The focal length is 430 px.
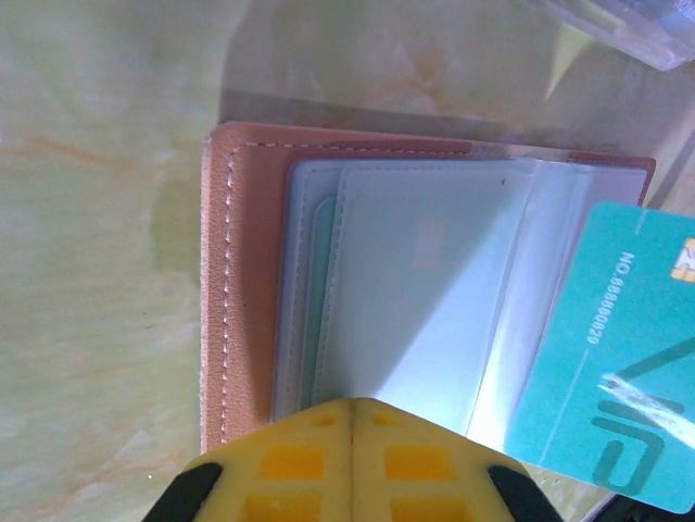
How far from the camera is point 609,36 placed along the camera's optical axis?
11.8 cm

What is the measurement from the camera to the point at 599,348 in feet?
0.391

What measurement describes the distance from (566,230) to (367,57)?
7.8cm

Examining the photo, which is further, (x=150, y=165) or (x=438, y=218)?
(x=438, y=218)

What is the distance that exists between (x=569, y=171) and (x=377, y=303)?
0.227 feet

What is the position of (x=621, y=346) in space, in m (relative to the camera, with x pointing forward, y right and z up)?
(0.116, 0.076, -0.024)

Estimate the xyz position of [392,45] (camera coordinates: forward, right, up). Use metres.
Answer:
(0.080, 0.008, 0.040)

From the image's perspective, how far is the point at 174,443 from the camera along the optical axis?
0.268 ft

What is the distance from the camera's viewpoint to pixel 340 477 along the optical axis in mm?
61

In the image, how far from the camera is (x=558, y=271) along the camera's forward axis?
0.126 meters

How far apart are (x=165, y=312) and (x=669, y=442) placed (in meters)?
0.133

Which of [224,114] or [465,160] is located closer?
[224,114]

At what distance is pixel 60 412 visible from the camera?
6.7 centimetres

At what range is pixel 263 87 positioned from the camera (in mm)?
69

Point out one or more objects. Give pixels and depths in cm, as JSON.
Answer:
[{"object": "teal card", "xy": [614, 359], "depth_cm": 11.8}]

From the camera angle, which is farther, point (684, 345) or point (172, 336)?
point (684, 345)

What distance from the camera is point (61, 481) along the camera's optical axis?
0.071 m

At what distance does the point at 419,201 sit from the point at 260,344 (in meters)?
0.040
